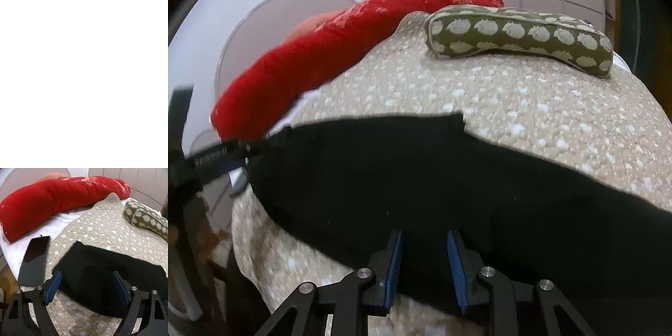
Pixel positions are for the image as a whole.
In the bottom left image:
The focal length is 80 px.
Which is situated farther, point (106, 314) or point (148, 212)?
point (148, 212)

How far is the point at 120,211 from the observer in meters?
0.429

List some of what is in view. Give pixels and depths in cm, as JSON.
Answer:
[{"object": "olive polka-dot cushion", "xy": [150, 219], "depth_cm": 26.6}, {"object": "dark phone", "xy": [34, 260], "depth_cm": 17.3}, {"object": "long red pillow", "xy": [51, 200], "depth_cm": 23.2}, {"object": "beige dotted quilt", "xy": [100, 230], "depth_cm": 27.3}]

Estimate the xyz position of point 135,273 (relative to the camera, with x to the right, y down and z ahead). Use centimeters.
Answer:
(12.3, 5.2, 15.5)

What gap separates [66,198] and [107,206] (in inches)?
10.86

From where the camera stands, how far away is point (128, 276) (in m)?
0.153

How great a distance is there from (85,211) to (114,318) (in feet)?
1.491

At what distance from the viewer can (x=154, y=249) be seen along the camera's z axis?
0.783ft

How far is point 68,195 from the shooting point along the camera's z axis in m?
0.268

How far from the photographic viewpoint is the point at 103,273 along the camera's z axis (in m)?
0.148

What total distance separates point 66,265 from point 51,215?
11.35 inches

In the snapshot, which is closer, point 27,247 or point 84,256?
point 84,256

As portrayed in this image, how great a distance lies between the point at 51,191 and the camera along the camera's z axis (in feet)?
0.687

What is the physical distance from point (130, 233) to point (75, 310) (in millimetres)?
331

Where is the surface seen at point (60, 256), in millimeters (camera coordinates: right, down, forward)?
(-59, 11, 195)

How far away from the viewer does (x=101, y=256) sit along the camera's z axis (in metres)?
0.174

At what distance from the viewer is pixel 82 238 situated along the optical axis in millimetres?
247

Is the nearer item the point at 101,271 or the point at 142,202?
the point at 101,271
